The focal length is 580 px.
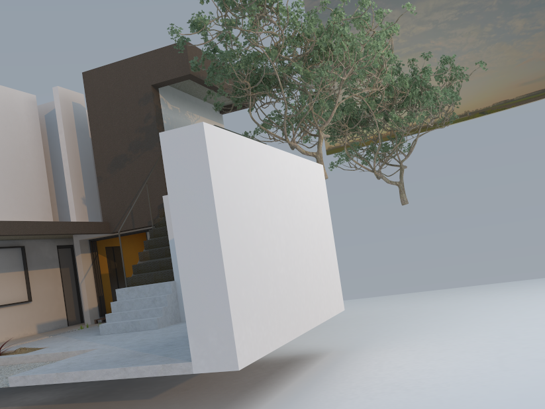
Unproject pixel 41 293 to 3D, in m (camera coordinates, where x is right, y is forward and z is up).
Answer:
(-5.43, 13.53, -2.09)

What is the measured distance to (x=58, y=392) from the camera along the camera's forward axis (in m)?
9.09

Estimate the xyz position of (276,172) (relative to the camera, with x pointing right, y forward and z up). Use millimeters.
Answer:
(48, 7298, 395)

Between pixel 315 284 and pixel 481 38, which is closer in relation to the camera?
pixel 315 284

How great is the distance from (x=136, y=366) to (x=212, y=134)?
2437 millimetres

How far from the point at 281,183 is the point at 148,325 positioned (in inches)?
147

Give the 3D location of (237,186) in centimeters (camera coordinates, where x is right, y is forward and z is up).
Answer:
(-36, 606, 18)

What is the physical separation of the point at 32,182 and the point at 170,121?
3.70 meters

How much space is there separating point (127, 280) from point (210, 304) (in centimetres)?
568

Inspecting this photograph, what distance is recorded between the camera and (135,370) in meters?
5.74

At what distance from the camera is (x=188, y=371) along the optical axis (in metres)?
5.54

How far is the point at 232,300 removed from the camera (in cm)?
547

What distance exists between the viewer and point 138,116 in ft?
42.8

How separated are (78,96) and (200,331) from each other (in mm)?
11050

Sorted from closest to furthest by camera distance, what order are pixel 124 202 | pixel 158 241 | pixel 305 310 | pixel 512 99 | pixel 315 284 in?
pixel 305 310 < pixel 315 284 < pixel 158 241 < pixel 124 202 < pixel 512 99

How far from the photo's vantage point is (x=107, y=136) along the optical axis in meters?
13.3

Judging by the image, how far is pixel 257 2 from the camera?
9721 mm

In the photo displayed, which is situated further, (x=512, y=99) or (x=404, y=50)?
(x=404, y=50)

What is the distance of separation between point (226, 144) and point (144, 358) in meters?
2.47

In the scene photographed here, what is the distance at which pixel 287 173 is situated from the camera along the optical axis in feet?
25.3

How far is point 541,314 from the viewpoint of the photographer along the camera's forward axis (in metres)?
10.1

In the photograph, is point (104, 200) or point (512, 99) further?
point (512, 99)

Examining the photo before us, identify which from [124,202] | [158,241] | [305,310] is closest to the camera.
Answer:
[305,310]
